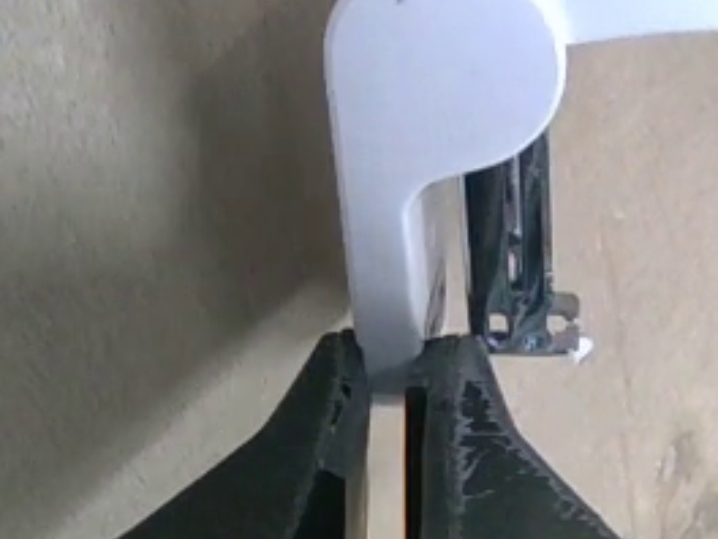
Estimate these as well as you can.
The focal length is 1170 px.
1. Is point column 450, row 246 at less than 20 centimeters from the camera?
Yes
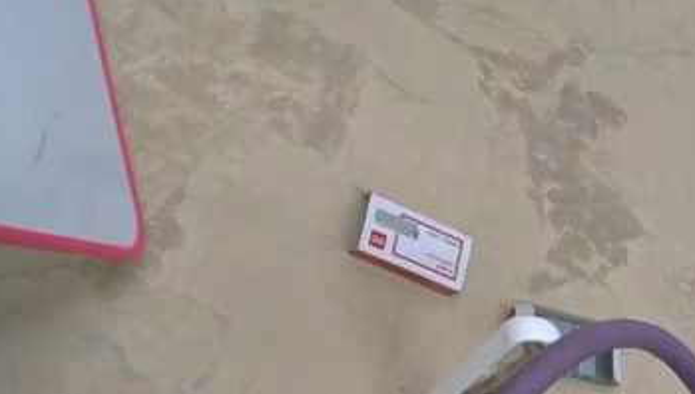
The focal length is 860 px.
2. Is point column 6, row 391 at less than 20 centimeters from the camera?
No
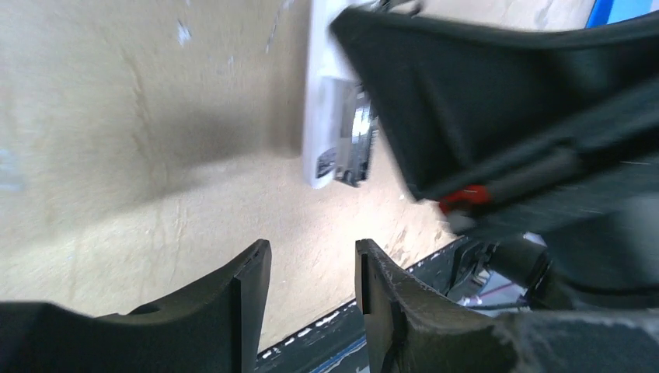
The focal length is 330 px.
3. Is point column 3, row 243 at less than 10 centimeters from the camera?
No
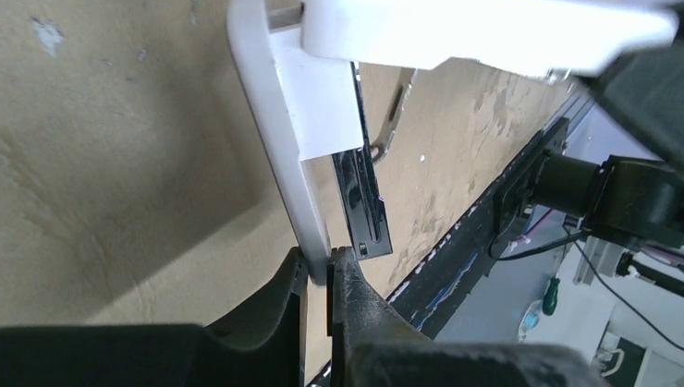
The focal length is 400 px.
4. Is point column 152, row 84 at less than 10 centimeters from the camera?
No
